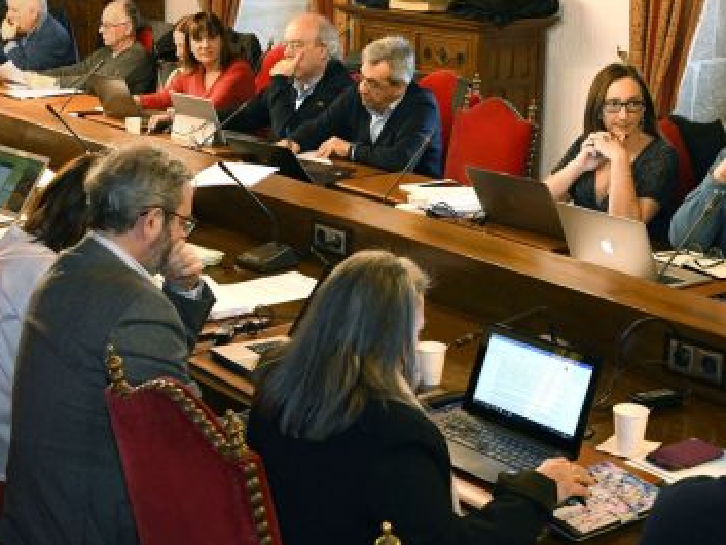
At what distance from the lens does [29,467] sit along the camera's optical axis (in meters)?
2.67

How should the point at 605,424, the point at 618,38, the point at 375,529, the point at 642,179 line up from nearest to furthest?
the point at 375,529
the point at 605,424
the point at 642,179
the point at 618,38

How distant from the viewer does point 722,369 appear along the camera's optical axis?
2.98 metres

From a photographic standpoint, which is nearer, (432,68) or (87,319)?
(87,319)

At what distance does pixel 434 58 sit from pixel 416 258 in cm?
365

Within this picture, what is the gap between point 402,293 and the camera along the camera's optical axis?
232 centimetres

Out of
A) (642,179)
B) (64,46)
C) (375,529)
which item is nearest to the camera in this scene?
(375,529)

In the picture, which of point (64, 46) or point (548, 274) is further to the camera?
point (64, 46)

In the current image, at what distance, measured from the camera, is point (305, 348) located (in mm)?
2296

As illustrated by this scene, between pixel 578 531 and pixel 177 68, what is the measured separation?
5017 millimetres

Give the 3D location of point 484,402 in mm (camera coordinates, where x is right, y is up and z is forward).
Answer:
(226, -243, 2895)

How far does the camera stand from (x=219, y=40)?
6.67 m

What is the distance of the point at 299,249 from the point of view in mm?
4111

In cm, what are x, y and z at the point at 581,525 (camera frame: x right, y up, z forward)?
(34, -39, 241)

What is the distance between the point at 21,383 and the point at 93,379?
6.1 inches

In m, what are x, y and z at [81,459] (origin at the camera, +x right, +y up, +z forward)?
(-0.49, -0.33, 2.63)

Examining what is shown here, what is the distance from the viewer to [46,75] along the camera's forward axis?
757 centimetres

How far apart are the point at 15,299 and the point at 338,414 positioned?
1.05 m

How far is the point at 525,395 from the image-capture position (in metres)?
2.81

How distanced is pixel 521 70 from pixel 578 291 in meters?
4.06

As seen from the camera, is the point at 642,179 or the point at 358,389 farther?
the point at 642,179

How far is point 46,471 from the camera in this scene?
264 centimetres

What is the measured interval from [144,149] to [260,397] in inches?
31.4
